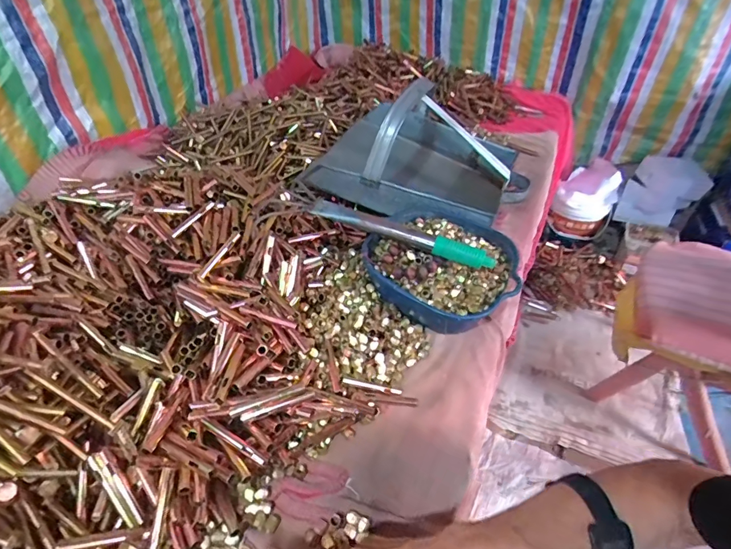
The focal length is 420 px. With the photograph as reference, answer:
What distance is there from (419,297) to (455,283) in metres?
0.055

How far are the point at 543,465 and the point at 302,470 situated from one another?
2.281ft

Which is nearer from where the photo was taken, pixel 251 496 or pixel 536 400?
pixel 251 496

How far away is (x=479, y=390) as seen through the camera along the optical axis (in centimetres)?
55.1

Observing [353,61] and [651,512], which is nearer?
[651,512]

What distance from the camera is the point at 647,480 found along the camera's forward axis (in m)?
0.372

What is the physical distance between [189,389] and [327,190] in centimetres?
45.2

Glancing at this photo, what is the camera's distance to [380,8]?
4.435 ft

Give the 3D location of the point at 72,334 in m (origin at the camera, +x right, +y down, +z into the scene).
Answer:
(-0.350, 0.072, 0.500)

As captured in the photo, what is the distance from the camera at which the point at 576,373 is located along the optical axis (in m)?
1.116

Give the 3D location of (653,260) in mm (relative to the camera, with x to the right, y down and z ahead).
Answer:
(706, -34, 1027)

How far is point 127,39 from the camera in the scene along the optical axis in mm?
967

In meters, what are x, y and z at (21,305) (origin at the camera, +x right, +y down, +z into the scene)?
(-0.420, 0.038, 0.512)

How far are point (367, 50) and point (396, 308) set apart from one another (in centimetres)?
95.6

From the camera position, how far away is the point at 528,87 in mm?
1487

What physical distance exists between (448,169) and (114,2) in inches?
32.47

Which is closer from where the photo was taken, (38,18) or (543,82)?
(38,18)

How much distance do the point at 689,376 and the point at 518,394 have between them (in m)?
0.361

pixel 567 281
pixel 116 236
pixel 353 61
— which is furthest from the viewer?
pixel 567 281

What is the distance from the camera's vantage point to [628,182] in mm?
1516

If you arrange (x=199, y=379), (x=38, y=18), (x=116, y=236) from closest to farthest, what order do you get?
(x=199, y=379) < (x=116, y=236) < (x=38, y=18)

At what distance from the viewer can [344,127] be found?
104.4 centimetres

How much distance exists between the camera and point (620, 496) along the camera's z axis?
1.172 feet
